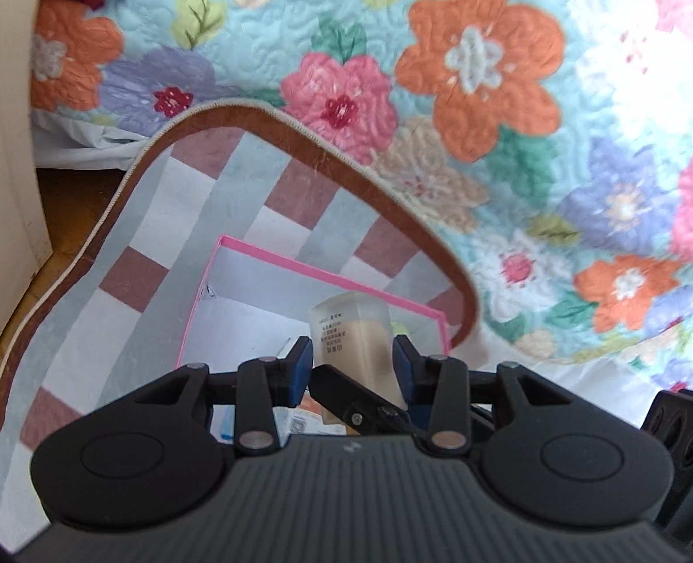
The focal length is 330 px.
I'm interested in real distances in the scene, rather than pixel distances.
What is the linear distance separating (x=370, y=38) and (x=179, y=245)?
13.24 inches

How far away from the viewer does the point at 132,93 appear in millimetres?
246

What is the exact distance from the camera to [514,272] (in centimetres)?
38.8

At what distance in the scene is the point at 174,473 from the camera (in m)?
0.05

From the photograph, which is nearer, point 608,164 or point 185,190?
point 608,164

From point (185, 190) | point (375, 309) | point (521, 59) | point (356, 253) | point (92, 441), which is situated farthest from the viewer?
point (356, 253)

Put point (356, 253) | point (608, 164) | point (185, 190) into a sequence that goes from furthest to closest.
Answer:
point (356, 253)
point (185, 190)
point (608, 164)

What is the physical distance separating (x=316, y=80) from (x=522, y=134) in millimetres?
226

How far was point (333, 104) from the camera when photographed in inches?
13.72

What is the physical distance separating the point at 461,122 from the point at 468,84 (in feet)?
0.13

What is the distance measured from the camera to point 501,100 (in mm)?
230

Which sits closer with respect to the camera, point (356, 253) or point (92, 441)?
point (92, 441)

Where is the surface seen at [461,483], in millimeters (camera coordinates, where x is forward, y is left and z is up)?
(49, -21, -37)

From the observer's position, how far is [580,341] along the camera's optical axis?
375 mm

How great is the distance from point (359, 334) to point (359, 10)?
33.3 cm

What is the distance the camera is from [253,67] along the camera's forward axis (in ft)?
0.87

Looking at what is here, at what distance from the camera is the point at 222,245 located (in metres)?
0.31

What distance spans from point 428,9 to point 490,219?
0.25 meters

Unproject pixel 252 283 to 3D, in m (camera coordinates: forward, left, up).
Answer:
(0.362, 0.106, -0.003)

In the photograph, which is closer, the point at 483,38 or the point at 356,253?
the point at 483,38

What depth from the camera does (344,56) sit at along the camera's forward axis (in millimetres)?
305

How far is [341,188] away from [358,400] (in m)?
0.32

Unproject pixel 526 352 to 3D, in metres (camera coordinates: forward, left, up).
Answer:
(0.421, -0.261, -0.105)
